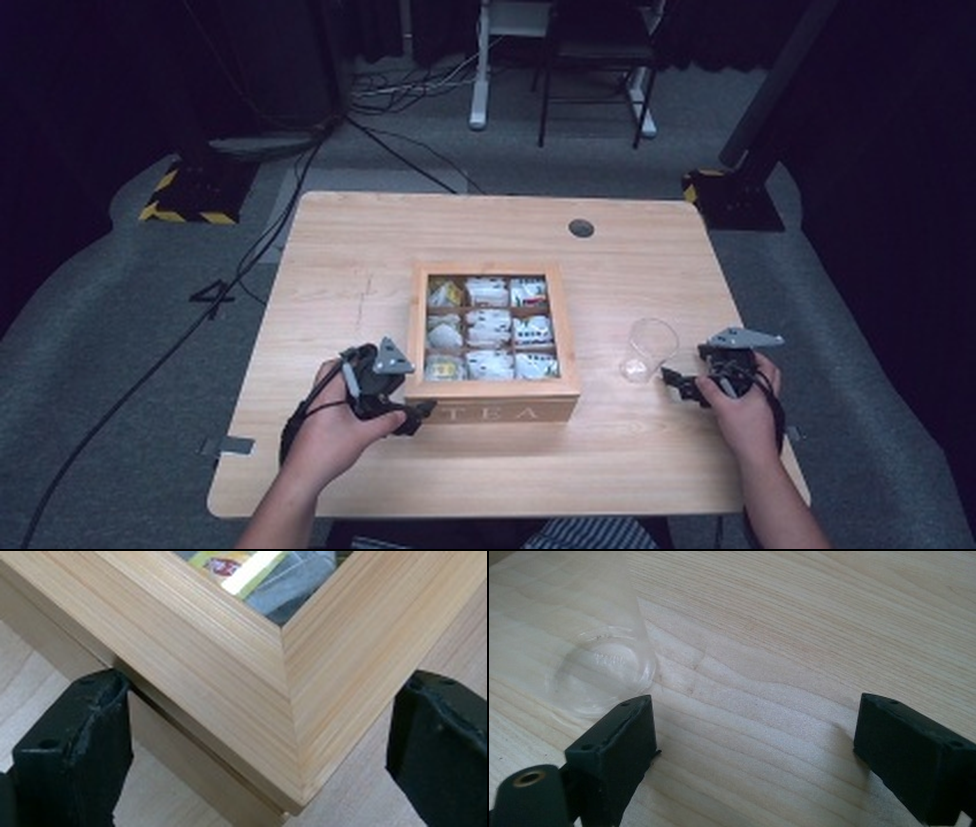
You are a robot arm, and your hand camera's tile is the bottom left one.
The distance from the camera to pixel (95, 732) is 7.8cm.
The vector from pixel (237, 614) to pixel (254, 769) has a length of 3.4cm.
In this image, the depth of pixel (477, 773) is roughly 7.6cm.
